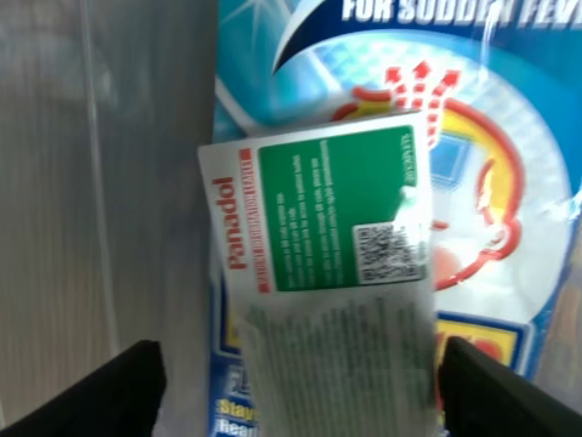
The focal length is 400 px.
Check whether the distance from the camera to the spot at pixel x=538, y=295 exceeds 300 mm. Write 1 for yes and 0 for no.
0
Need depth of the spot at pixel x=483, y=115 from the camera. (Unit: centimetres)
about 9.8 cm
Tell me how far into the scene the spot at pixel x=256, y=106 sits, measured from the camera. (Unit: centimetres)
about 11.1 cm
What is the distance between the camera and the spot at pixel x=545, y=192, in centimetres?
about 9.8 cm
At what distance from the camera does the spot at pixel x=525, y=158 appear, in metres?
about 0.098 m
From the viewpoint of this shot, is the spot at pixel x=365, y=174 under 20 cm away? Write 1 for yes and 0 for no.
1
